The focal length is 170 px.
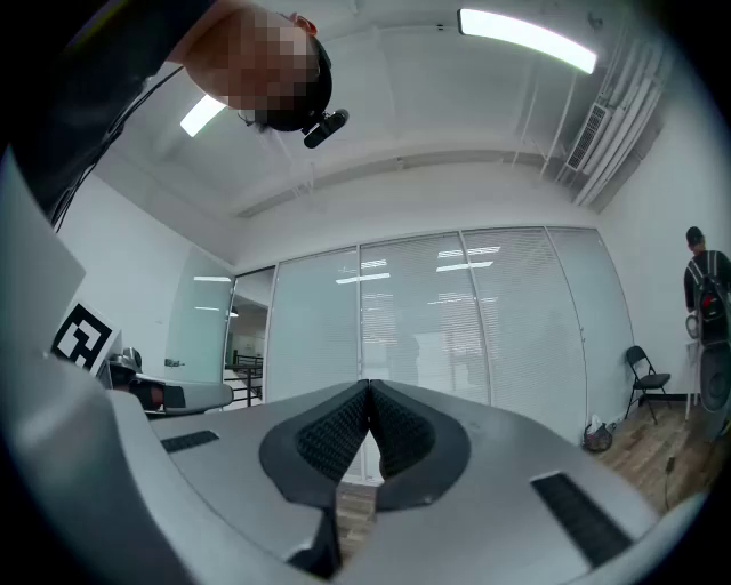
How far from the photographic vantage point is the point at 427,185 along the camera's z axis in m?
1.823

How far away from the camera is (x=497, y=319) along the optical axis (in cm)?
120.8

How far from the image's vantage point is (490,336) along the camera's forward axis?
1184 millimetres

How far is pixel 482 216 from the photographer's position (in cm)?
151.6

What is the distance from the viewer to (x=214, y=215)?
2.054 meters

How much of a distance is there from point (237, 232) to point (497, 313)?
375.6 centimetres

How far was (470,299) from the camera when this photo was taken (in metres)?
1.326

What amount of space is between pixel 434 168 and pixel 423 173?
18.5 centimetres

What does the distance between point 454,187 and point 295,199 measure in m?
2.251

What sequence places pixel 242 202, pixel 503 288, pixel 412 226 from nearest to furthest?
pixel 503 288
pixel 412 226
pixel 242 202

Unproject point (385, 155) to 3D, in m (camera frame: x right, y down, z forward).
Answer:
(0.208, -1.578, 1.679)

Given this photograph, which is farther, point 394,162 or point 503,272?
point 394,162

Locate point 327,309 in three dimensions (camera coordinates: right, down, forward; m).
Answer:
(-0.388, 0.158, 1.636)

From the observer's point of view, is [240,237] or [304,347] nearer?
[304,347]

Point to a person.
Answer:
(703, 280)

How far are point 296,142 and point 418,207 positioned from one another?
1.616 metres

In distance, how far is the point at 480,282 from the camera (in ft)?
4.400

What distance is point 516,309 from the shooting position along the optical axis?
3.878ft
